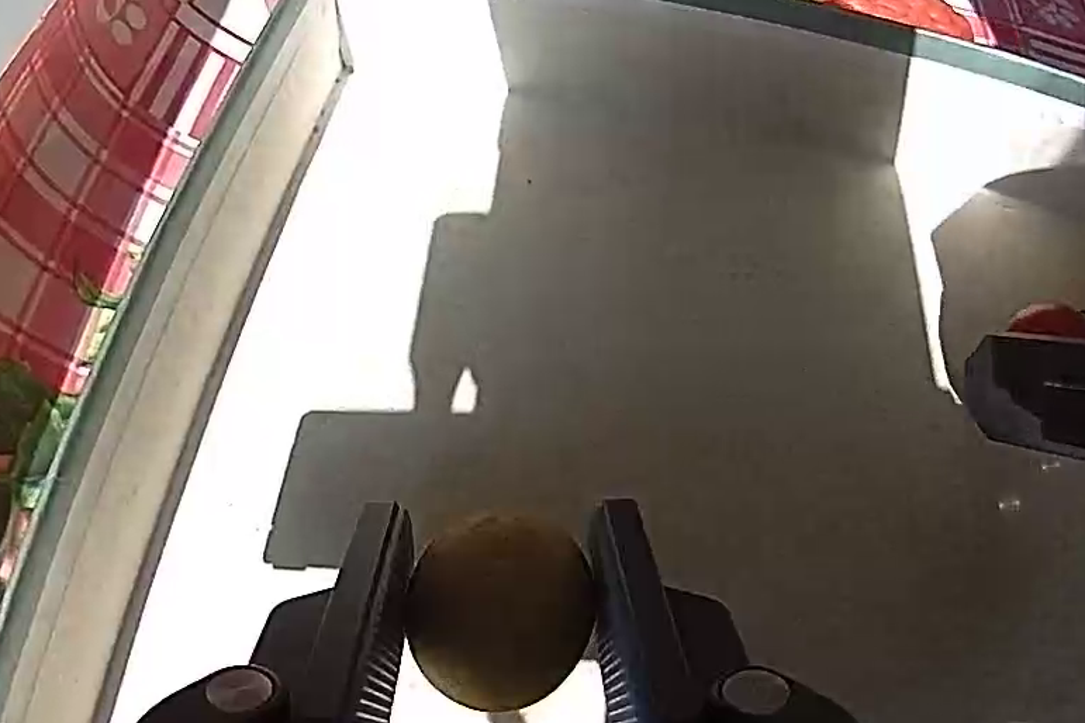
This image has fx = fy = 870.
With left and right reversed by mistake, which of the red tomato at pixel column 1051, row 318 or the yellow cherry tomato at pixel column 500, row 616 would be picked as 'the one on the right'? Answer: the yellow cherry tomato
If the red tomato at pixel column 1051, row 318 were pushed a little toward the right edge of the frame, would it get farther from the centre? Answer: yes
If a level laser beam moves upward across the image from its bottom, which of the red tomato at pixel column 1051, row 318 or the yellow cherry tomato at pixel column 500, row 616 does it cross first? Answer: the yellow cherry tomato
